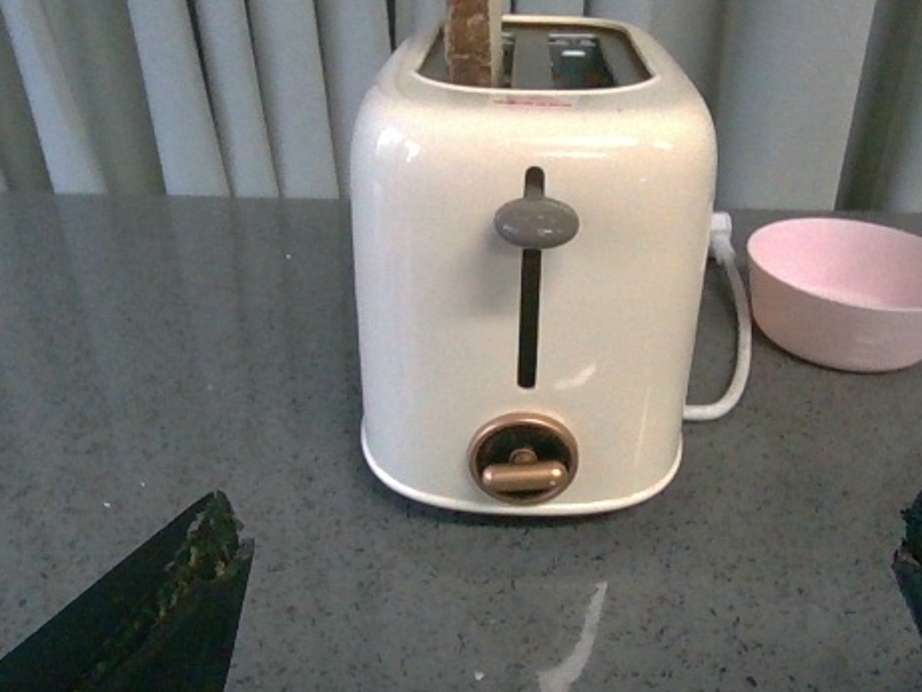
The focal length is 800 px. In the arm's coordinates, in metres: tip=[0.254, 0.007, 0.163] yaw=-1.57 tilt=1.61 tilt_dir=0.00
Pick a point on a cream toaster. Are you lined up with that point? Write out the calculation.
Cream toaster: pixel (534, 273)
Spot straight below the gripper: below the image
Offset right in the image ≈ 0.007 m
Offset up in the image ≈ 0.151 m
Image right, in the arm's axes = (cos(yaw), sin(yaw)) = (cos(-1.57), sin(-1.57)) = (0.001, -1.000)
Image up, in the arm's axes = (-sin(yaw), cos(yaw)) = (1.000, 0.001)
Move = offset right × image right + offset up × image up = 0.007 × (0.001, -1.000) + 0.151 × (1.000, 0.001) = (0.151, -0.007) m
New position = tip + move = (0.254, 0.007) + (0.151, -0.007) = (0.405, 0.000) m
Length of the move = √(0.151² + (-0.007)²) = 0.151 m
Lined up (within 0.02 m)? 0.151 ≥ 0.02, so no
